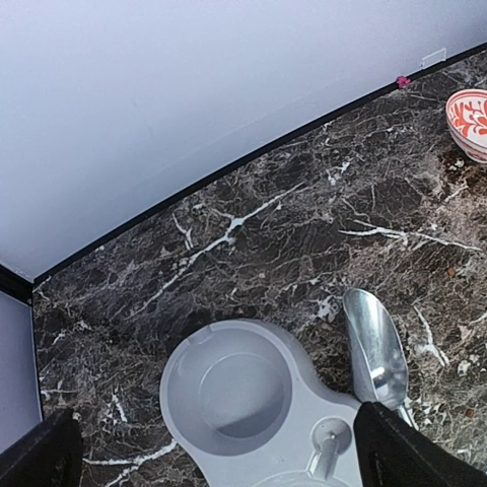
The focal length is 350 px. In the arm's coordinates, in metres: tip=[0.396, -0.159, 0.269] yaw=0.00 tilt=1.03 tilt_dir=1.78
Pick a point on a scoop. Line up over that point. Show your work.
Scoop: pixel (380, 375)
Spot straight below the gripper: (301, 435)
Gap right in the image ≈ 0.073 m
Gap up in the image ≈ 0.042 m
Image right, in the arm's axes = (cos(yaw), sin(yaw)) = (cos(0.00), sin(0.00)) = (1.000, 0.000)
Image up, in the arm's axes = (-sin(yaw), cos(yaw)) = (0.000, 1.000)
Move = gap right * image right + gap up * image up = 0.073 * (1.000, 0.000) + 0.042 * (0.000, 1.000) = (0.073, 0.042) m
Goal = tip + move = (0.396, -0.159) + (0.073, 0.042) = (0.469, -0.117) m
Distance to move = sqrt(0.073^2 + 0.042^2) = 0.084 m
Lined up before the move (within 0.02 m)? 0.084 >= 0.02, so no
